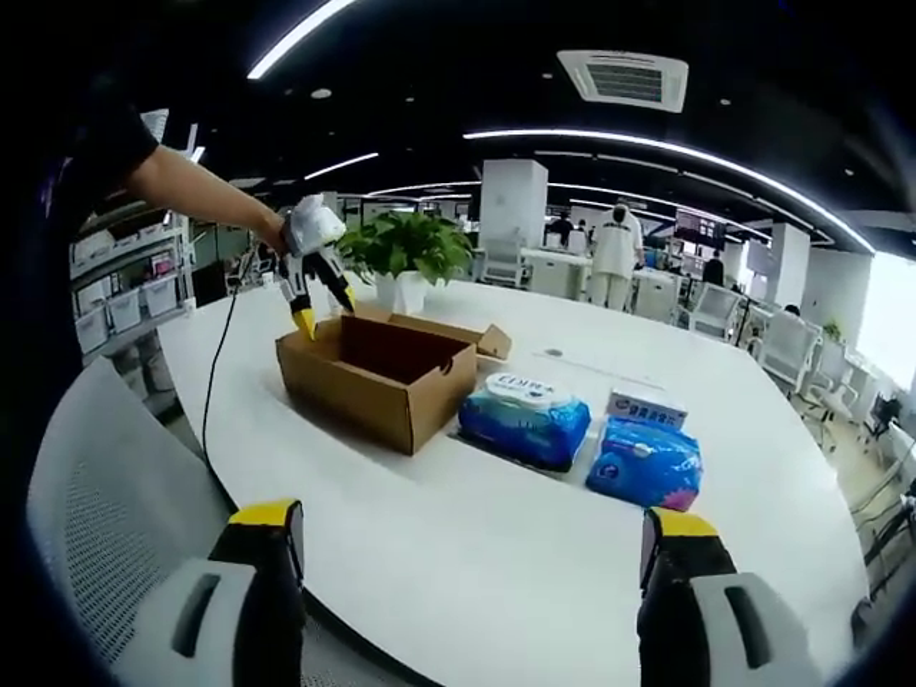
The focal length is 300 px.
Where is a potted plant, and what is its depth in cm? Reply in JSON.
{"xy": [408, 246], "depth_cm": 72.9}
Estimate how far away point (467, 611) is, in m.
0.177
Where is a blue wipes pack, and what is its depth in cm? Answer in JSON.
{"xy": [525, 415], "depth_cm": 33.1}
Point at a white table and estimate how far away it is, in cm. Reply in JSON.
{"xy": [501, 573], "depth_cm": 21.1}
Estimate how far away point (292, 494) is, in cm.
26.2
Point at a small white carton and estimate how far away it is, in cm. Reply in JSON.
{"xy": [647, 408], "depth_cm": 35.5}
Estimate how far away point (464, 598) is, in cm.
18.8
